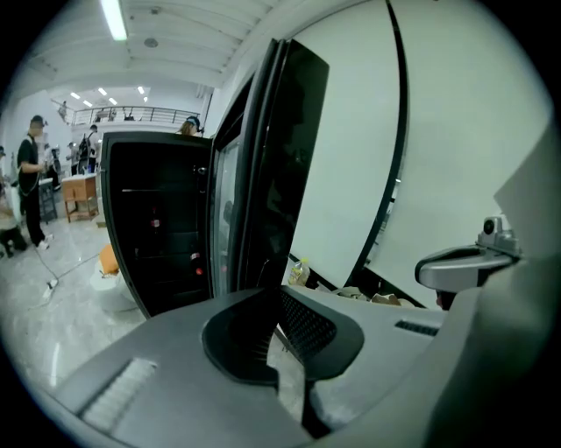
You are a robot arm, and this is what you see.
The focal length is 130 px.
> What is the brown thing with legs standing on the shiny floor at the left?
It looks like a small wooden table or cabinet.
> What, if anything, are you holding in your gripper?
Nothing that I can see
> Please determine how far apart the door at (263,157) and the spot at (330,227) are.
24.3 in.
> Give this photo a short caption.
Wrist view of an open black fridge
